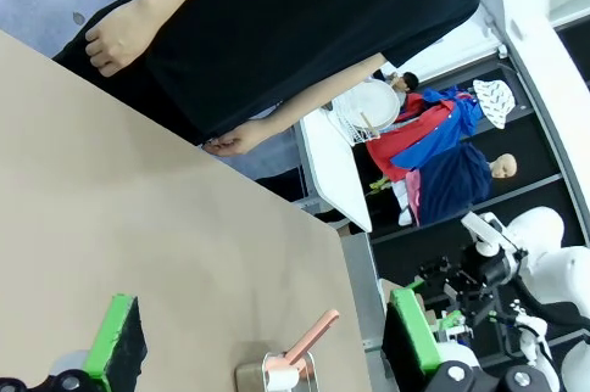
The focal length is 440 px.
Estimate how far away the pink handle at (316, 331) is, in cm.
67.5
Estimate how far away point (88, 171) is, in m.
0.502
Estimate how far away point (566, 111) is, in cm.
353.8
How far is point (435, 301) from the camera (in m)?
0.703
